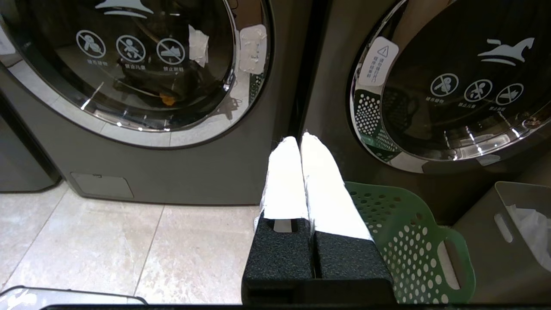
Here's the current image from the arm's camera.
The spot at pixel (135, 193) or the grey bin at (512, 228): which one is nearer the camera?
Closer: the grey bin at (512, 228)
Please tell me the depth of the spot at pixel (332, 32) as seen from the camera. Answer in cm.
It's about 50.6 centimetres away.
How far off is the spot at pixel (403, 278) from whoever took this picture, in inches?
Around 28.3 inches.
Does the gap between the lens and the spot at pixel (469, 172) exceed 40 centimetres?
yes
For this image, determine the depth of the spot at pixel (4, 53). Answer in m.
The spot at pixel (4, 53) sits about 0.530 metres away.
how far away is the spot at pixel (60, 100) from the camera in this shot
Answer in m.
The spot at pixel (60, 100) sits about 0.609 metres away.
